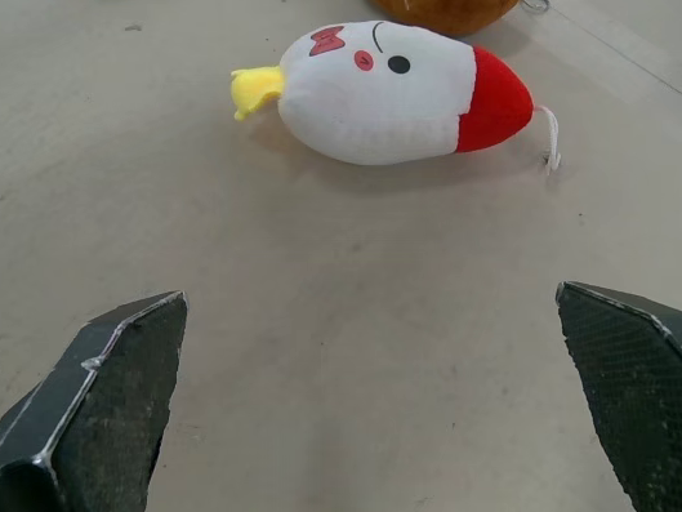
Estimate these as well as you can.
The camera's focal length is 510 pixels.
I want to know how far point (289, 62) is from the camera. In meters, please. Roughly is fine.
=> About 0.20 m
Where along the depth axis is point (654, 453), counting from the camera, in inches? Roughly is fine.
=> About 3 in
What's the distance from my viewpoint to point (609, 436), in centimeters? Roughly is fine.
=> About 9 cm
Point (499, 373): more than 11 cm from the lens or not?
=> Yes
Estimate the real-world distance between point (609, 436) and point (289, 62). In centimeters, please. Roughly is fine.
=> About 17 cm
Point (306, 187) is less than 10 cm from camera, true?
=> No
